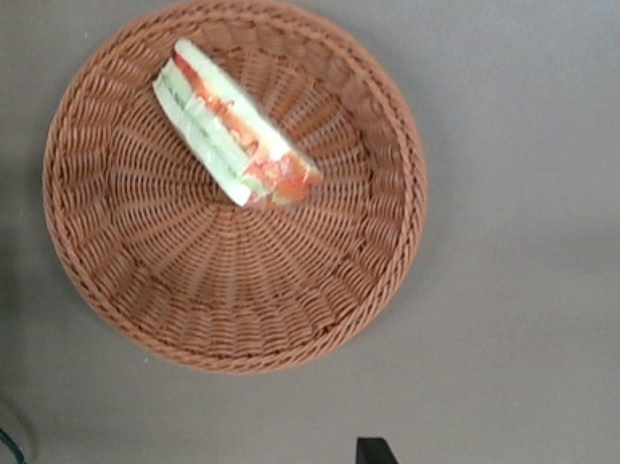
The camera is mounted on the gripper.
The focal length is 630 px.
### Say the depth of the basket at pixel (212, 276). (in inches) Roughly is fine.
21 in

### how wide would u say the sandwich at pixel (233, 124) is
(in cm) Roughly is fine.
5 cm

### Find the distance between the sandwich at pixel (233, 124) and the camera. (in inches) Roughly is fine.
16 in

